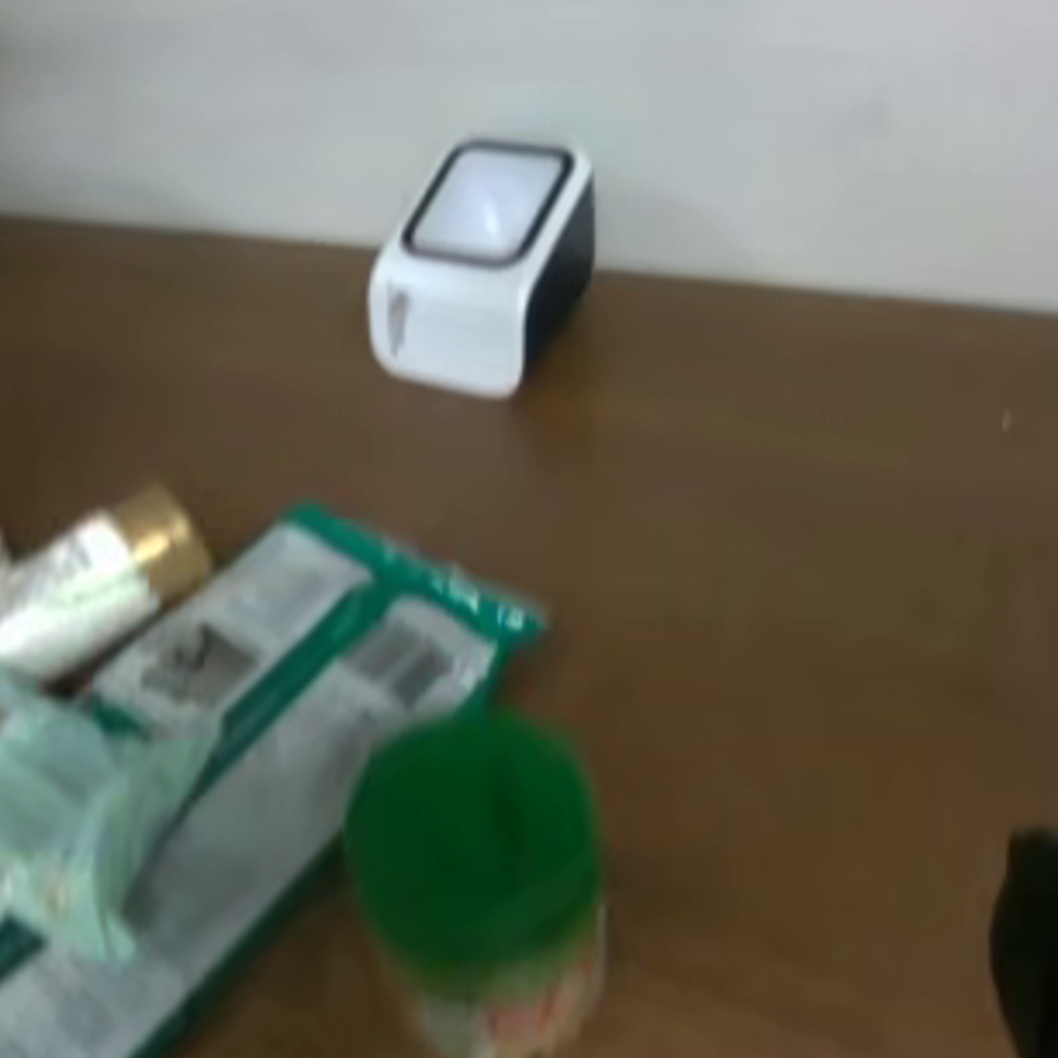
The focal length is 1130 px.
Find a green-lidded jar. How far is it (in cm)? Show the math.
Location: (475, 852)
Edges: (370, 924), (599, 858)
Span in pixels = sqrt((599 - 370)**2 + (924 - 858)**2) = 238 px
Real span ~ 5.8 cm
Depth = focal length * real span / span in pixels = 1130 * 5.8 / 238 = 27.5 cm
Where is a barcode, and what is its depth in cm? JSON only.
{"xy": [399, 655], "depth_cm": 42.0}
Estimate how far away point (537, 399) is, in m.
0.568
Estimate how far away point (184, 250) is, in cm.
75.5
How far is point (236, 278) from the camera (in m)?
0.713
